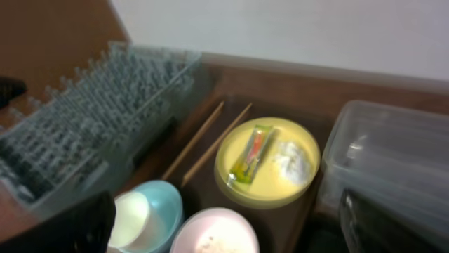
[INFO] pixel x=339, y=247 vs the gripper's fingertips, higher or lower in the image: lower
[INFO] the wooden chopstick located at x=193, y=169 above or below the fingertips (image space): above
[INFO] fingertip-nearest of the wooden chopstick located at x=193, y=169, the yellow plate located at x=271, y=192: the yellow plate
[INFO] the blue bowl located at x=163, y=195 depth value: 39.5 cm
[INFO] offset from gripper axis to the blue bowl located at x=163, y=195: left by 10.5 cm, then down by 20.4 cm
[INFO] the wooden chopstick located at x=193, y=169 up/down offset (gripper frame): down by 20.1 cm
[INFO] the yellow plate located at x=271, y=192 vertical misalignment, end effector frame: down by 19.2 cm
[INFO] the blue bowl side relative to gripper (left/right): left
